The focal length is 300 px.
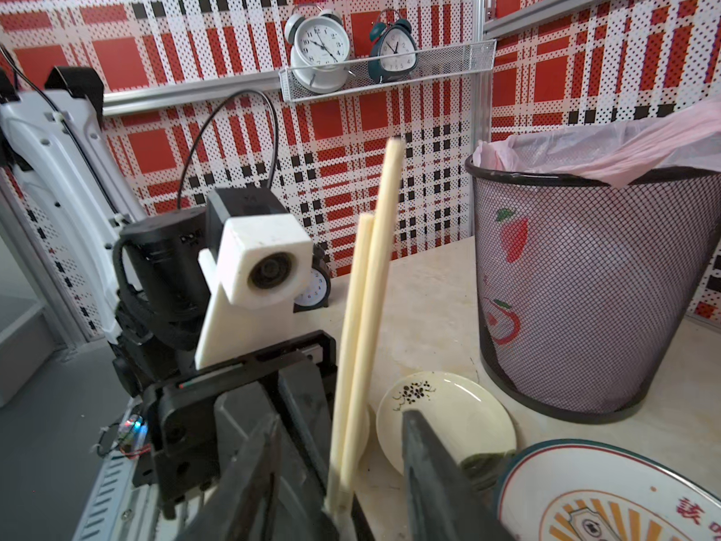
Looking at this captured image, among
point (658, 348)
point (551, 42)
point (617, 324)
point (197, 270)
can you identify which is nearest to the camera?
point (197, 270)

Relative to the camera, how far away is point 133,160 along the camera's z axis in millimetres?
557

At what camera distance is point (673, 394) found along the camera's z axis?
39.2cm

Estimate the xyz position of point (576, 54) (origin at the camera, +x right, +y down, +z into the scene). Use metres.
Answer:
(0.395, -0.371, 0.584)

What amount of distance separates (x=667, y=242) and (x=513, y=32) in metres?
0.604

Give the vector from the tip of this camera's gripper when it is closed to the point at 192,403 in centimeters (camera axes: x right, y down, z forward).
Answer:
(-6.7, 0.5, 3.3)

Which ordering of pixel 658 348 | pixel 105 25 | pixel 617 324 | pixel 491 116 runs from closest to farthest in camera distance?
pixel 617 324
pixel 658 348
pixel 105 25
pixel 491 116

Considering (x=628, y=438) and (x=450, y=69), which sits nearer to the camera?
(x=628, y=438)

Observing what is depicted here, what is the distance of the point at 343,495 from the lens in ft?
0.336

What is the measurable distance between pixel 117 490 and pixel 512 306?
498 millimetres

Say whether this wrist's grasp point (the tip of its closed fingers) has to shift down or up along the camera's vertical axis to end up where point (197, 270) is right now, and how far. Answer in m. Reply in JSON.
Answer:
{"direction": "up", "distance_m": 0.050}

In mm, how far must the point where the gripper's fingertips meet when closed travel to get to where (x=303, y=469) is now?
31

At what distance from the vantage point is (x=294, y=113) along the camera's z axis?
25.19 inches

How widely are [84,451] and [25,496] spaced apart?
0.202 ft

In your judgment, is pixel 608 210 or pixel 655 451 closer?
pixel 608 210

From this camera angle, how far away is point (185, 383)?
141 mm

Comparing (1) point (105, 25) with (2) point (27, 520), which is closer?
(2) point (27, 520)

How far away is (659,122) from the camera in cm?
16.1

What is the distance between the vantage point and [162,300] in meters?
0.189

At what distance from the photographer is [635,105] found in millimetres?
531

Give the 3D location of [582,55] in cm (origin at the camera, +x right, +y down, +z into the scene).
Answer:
(40.0, -36.3, 57.5)

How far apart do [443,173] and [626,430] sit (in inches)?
24.69

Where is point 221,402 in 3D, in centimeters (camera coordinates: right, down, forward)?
(-6.2, 5.4, 13.0)

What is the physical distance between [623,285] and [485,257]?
0.404 feet

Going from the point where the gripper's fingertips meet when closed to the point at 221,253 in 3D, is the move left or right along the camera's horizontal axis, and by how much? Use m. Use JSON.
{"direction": "left", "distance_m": 0.051}

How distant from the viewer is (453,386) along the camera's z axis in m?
0.418

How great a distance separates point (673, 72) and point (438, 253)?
0.480 metres
